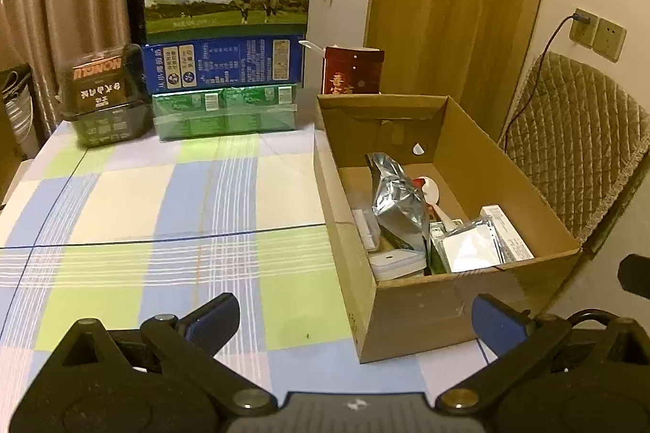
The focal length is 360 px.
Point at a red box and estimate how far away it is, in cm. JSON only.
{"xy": [351, 71], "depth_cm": 56.5}
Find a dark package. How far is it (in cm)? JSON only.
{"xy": [102, 94], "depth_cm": 48.3}
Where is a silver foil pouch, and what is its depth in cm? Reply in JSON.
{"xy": [394, 202], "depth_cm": 42.8}
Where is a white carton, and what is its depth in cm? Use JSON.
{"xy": [506, 230], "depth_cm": 38.3}
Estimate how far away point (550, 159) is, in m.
0.79
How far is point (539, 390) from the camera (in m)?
0.06
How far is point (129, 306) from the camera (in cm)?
33.5
